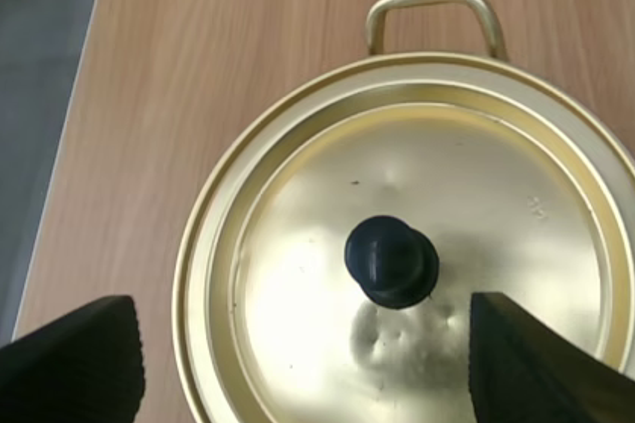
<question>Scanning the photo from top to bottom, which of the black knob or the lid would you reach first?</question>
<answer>the lid</answer>
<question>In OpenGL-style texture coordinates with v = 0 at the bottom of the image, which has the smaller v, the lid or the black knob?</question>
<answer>the black knob</answer>
